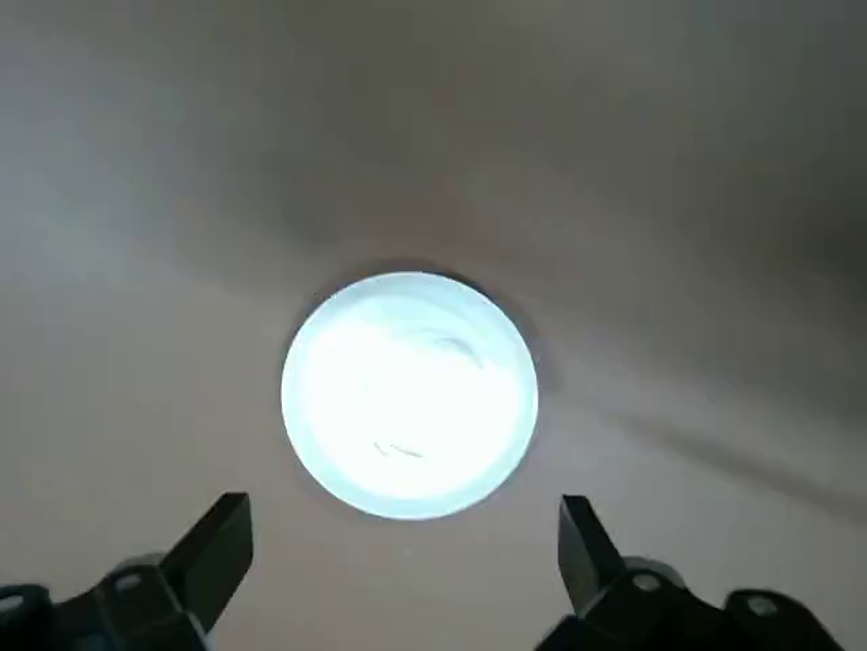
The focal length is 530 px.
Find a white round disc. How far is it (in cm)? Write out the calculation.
Position in the image: (411, 392)
Opposite edges: (282, 396), (537, 396)
Size in the image = 537 - 282 = 255 px
Actual size ≈ 18.5 cm
Depth = focal length × actual size / size in the image = 530 × 18.5 / 255 = 38.5 cm
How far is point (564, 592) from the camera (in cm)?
42.3
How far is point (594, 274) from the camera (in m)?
0.378
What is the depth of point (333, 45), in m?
0.353
